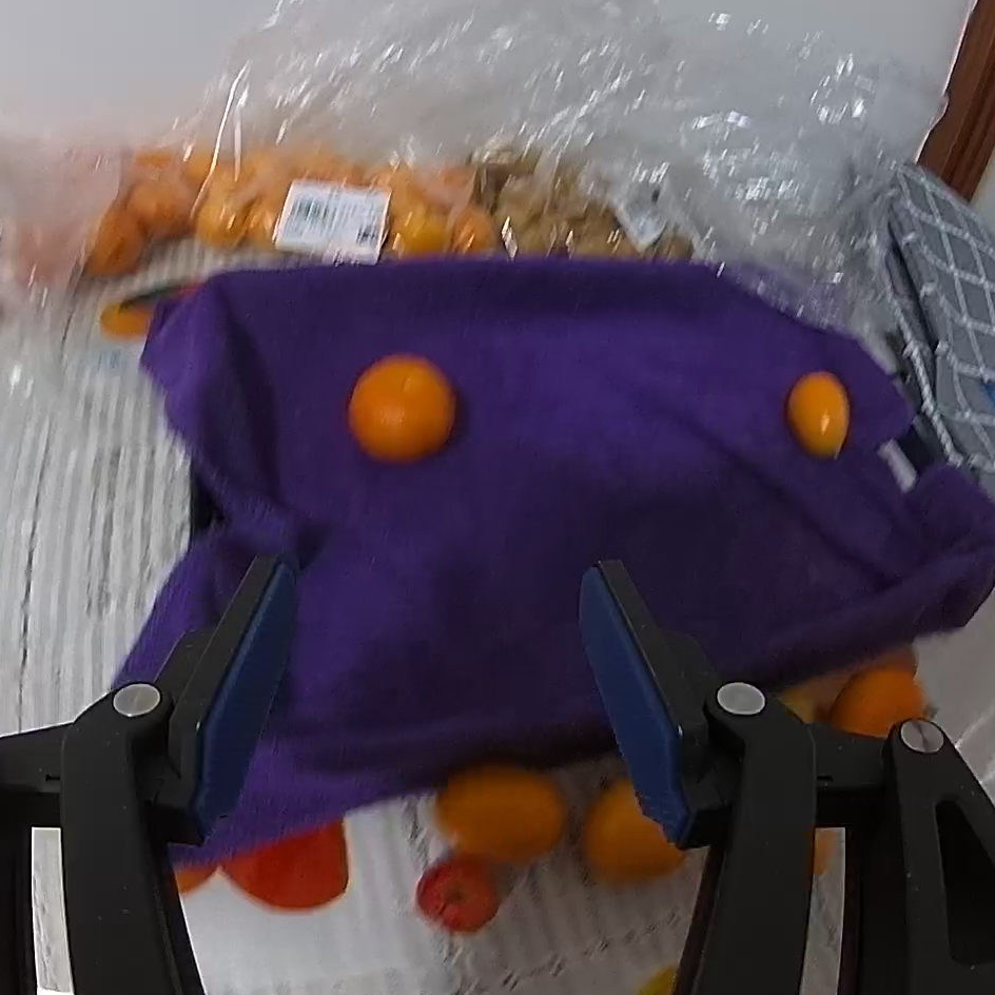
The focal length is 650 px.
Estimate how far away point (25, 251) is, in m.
0.247
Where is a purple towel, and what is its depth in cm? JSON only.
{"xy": [620, 392], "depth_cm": 29.1}
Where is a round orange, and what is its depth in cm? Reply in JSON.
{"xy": [404, 402], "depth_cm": 23.5}
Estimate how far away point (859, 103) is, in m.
0.237
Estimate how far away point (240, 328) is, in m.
0.261
